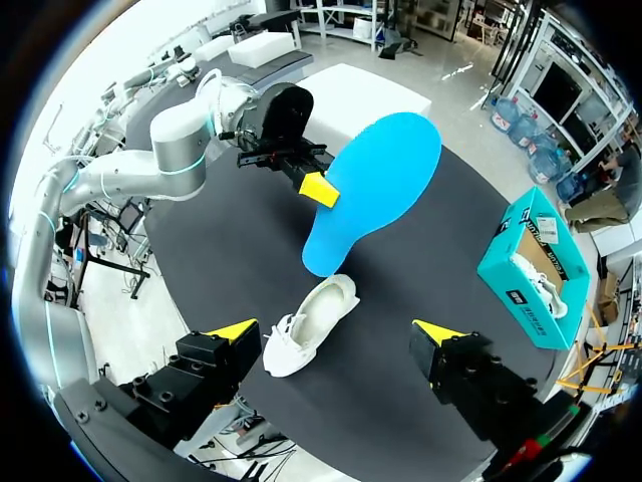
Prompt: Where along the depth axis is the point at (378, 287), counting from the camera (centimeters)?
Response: ~48.9 cm

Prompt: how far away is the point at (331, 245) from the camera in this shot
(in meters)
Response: ~0.264 m

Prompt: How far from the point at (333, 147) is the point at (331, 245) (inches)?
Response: ~15.7 in

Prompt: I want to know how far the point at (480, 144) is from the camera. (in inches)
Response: ~59.1 in

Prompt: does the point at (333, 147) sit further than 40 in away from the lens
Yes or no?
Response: No

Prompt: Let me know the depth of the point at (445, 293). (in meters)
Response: ~0.472 m

